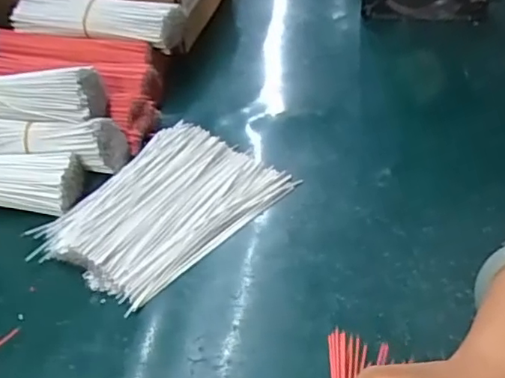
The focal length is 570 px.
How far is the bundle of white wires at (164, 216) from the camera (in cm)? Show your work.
Endpoints: (27, 259), (299, 181)
Physical span ≈ 19.7 cm
Apparent span = √((299 − 27)² + (259 − 181)²) = 283 px
Distance from the camera = focal length × physical span / apparent span = 570 × 19.7 / 283 = 39.7 cm
